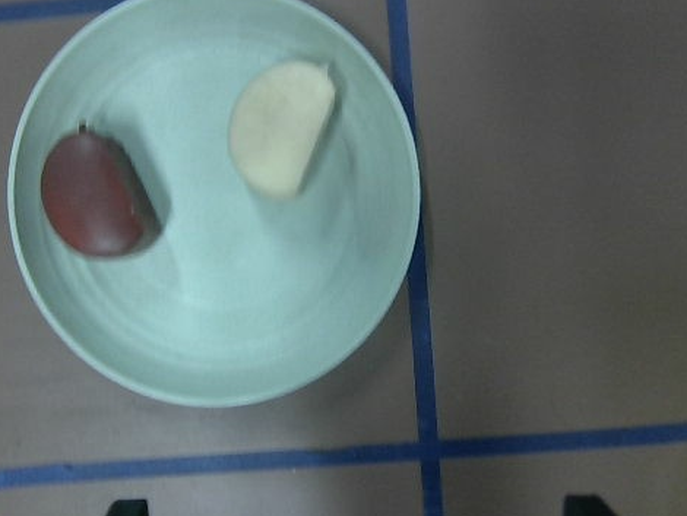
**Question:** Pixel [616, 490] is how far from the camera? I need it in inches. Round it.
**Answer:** 14 in

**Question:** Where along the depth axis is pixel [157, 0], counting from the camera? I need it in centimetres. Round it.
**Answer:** 32 cm

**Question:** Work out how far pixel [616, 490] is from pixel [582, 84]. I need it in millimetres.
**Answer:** 208 mm

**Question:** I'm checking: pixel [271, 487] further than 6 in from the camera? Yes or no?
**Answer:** Yes

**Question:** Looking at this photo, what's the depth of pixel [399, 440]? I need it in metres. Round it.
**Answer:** 0.35 m

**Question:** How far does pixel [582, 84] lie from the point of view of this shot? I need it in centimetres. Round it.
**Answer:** 35 cm

